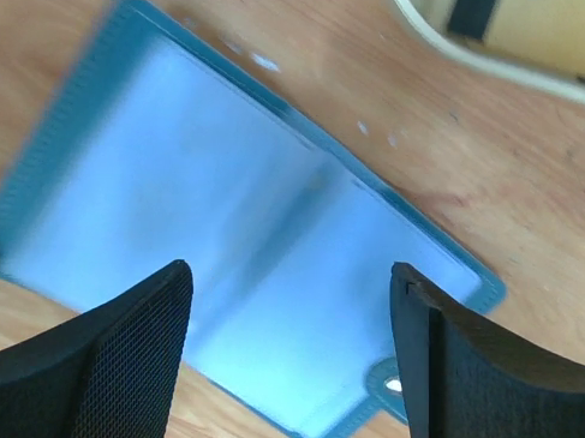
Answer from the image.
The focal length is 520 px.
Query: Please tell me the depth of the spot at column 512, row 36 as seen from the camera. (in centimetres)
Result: I'd estimate 15.1 cm.
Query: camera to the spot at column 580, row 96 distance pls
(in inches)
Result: Roughly 6.0 in.
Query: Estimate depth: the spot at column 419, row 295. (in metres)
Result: I'd estimate 0.112 m.
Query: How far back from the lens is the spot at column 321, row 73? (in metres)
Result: Maybe 0.166 m.
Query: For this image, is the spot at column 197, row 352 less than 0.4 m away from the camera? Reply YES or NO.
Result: YES
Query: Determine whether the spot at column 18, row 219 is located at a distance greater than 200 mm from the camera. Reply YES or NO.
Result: NO
